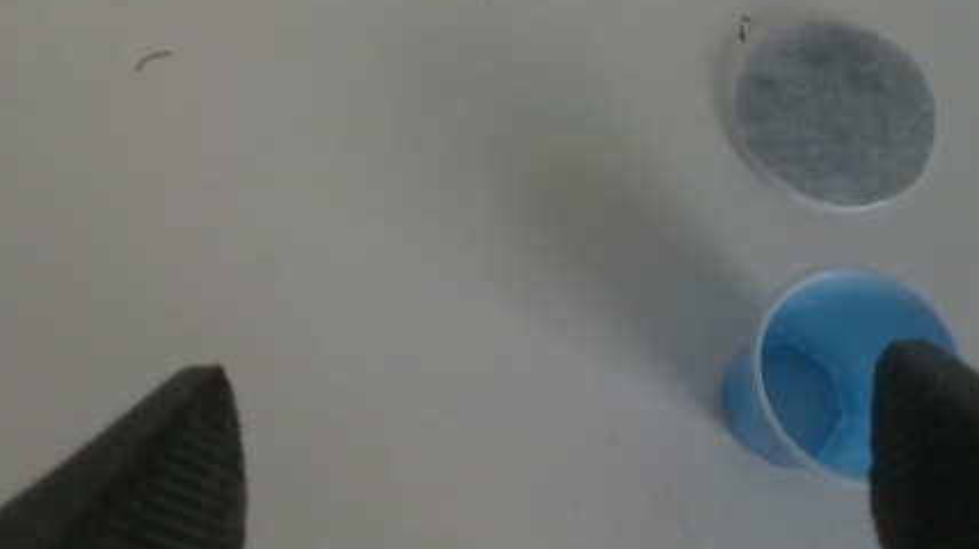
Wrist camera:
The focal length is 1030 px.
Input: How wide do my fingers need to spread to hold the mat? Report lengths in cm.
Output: Approximately 8.9 centimetres.
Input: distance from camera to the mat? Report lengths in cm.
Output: Approximately 45.8 centimetres.
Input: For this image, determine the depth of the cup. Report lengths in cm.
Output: Approximately 40.3 centimetres.
